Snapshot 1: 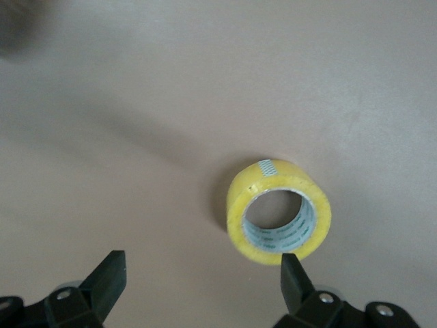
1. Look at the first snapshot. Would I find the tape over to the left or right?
right
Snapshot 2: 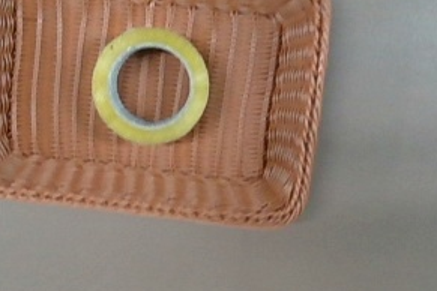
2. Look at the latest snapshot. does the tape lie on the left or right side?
left
